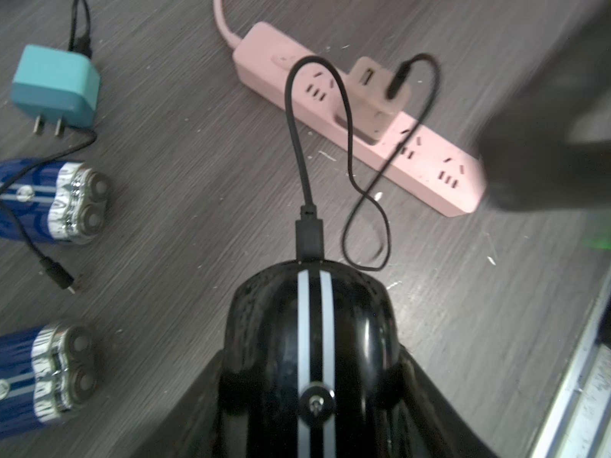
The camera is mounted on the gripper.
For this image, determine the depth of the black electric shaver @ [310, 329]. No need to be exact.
around 3 inches

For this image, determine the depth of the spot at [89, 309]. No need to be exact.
around 7 inches

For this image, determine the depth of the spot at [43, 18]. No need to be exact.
around 9 inches

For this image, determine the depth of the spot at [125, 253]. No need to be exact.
around 8 inches

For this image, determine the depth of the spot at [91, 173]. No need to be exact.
around 7 inches

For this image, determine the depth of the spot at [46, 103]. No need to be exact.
around 7 inches

